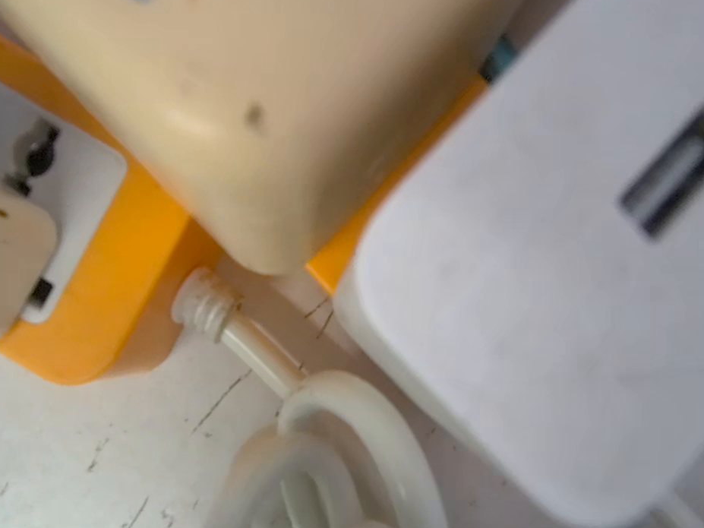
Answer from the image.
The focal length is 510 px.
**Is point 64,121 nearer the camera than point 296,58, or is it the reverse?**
Point 296,58 is the nearer one.

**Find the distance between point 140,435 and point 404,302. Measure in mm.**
The distance is about 103 mm.

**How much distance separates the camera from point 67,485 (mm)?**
Somewhere near 119 mm.

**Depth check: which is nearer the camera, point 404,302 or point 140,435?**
Looks like point 404,302.

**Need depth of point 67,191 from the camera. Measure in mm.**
95 mm, roughly.

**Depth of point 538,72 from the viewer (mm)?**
Roughly 45 mm.

